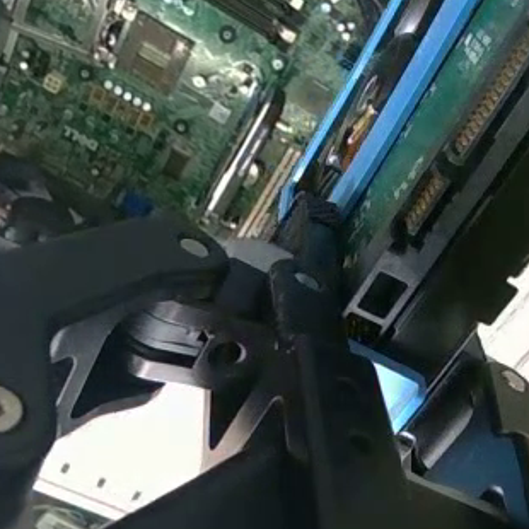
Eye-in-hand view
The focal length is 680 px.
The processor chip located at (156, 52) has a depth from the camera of eighteen inches.
